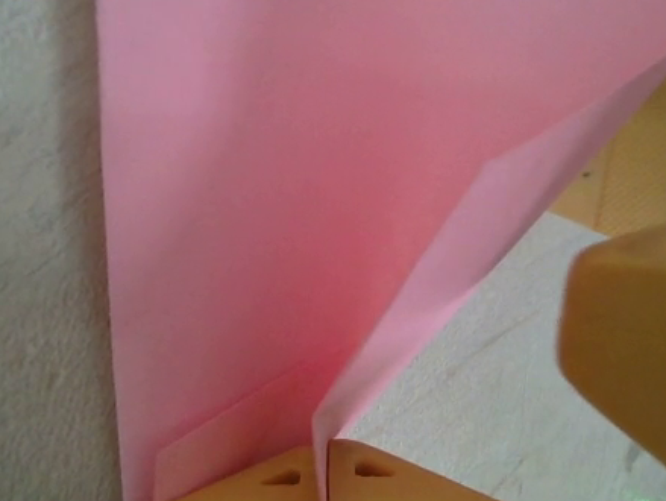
(1) What's the depth of the spot at pixel (197, 374) in this frame?
Solution: Looking through the camera, the spot at pixel (197, 374) is about 8.0cm away.
(2) Straight-line distance, the spot at pixel (9, 281) to the spot at pixel (317, 146)?
Solution: The spot at pixel (9, 281) and the spot at pixel (317, 146) sit about 4.4cm from each other.
(3) Looking at this photo, what's the depth of the spot at pixel (317, 146)?
Solution: From the lens, the spot at pixel (317, 146) is about 8.6cm away.
(4) How much distance separates the camera from the spot at pixel (264, 377)?
Solution: The depth at the spot at pixel (264, 377) is 8.8cm.
(5) How far off is the spot at pixel (598, 226) from whoever took this picture?
Solution: The image puts the spot at pixel (598, 226) at a depth of 11.6cm.
(6) Along the viewing direction, how far away is the spot at pixel (9, 281)?
Solution: The distance between the lens and the spot at pixel (9, 281) is 6.1cm.
